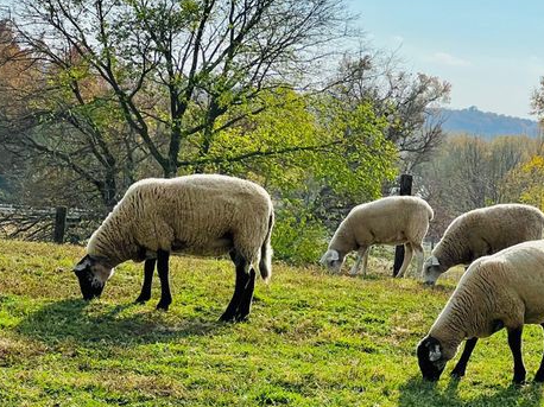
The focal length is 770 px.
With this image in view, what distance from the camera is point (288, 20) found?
2618 cm

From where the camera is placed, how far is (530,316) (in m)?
8.86

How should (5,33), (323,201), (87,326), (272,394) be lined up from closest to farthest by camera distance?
(272,394)
(87,326)
(5,33)
(323,201)

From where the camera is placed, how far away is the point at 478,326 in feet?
29.2

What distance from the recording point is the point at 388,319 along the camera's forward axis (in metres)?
11.9

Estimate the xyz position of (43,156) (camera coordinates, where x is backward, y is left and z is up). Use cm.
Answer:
(-2732, 787, 163)

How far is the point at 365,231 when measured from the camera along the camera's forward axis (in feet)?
63.1

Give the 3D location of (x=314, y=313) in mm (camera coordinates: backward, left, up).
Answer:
(-11843, -651, -1705)

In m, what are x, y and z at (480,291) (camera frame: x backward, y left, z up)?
(-8.85, -2.44, -1.03)

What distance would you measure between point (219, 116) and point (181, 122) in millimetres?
1442

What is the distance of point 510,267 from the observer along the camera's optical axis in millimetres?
8806

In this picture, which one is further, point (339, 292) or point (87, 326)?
point (339, 292)

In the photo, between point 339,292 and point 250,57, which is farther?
point 250,57

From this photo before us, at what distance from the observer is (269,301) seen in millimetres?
12296

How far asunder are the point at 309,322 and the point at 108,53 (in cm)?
1608

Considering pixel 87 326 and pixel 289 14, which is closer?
pixel 87 326

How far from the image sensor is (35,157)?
1071 inches

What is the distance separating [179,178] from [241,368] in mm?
3749

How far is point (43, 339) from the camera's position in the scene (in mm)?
9188

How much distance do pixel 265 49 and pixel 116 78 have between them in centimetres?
495

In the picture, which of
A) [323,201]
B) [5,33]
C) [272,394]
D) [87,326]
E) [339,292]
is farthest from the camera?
[323,201]

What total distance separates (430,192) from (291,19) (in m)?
34.9

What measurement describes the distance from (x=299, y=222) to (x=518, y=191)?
28.3 metres
